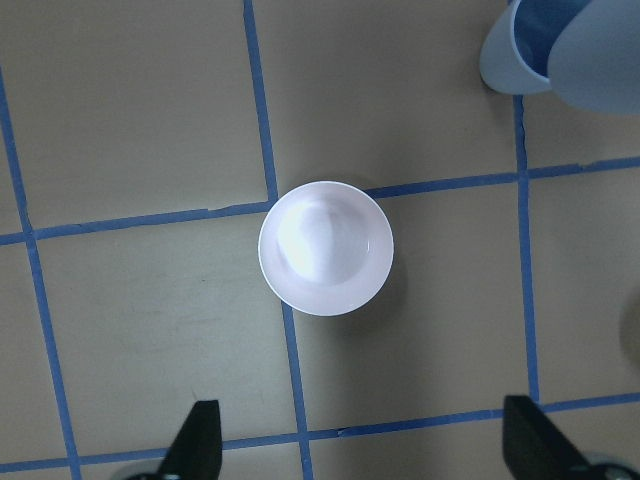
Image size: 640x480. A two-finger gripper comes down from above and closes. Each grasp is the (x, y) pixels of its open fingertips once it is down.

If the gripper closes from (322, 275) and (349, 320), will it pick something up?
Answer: Yes

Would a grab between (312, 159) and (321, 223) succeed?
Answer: Yes

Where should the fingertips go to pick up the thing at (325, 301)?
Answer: [[351, 243], [400, 239]]

